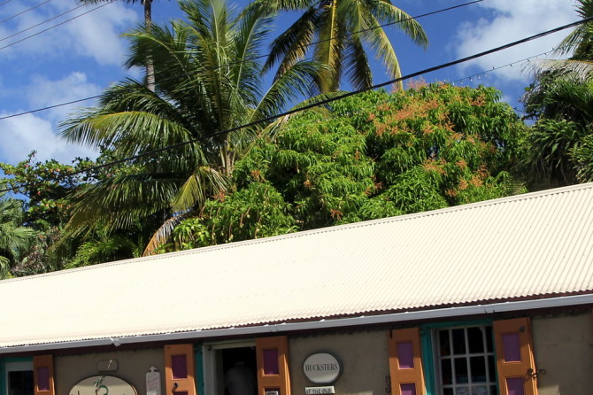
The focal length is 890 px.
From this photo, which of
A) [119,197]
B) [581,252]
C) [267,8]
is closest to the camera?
[581,252]

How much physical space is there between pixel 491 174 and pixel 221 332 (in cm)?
1270

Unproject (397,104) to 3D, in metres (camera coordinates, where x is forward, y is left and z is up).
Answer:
(23.05, -2.59, 2.39)

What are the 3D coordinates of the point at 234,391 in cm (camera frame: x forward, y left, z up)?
(1314, 93, -290)

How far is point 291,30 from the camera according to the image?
30111 millimetres

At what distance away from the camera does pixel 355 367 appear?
437 inches

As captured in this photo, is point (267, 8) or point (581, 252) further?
point (267, 8)

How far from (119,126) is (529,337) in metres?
14.8

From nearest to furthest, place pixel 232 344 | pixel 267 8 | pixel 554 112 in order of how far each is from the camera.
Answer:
1. pixel 232 344
2. pixel 554 112
3. pixel 267 8

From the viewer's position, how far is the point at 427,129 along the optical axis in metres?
22.2

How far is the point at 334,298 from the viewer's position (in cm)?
1168

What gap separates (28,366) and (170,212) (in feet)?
35.3

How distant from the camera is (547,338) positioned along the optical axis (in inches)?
389

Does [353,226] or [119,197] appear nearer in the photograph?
[353,226]

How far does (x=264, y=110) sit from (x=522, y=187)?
291 inches

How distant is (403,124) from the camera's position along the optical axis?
73.6 ft

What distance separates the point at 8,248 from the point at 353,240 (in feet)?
57.5

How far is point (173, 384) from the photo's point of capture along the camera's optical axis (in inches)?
493

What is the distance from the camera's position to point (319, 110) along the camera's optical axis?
2383 cm

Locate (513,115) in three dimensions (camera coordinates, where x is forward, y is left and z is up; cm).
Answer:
(2397, -575, 217)

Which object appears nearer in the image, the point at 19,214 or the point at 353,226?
the point at 353,226

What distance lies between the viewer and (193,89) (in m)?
23.8

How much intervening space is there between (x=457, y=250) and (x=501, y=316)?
1800mm
